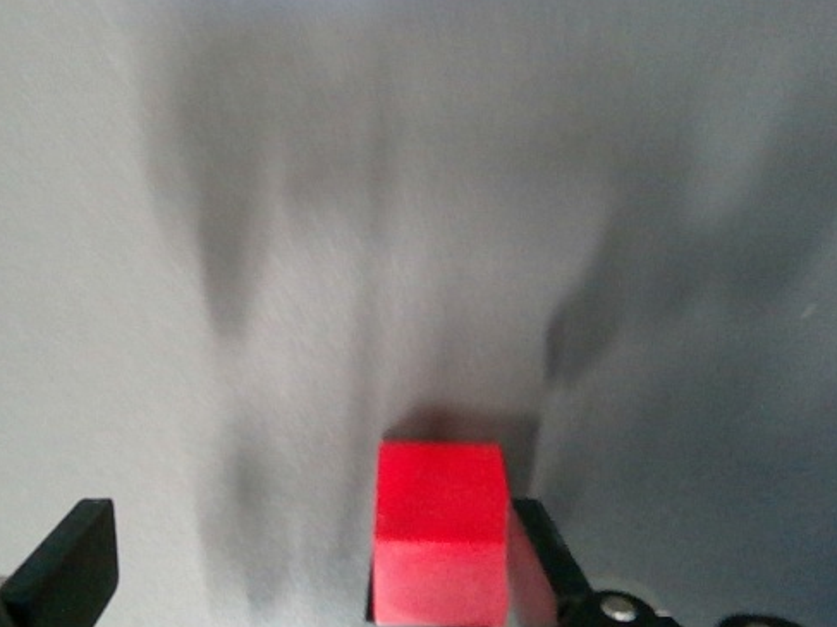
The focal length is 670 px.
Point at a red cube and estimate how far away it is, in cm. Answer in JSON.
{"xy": [442, 493], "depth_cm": 16.5}
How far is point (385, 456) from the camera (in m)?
0.18
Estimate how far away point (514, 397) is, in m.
0.18
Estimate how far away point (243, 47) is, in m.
0.14
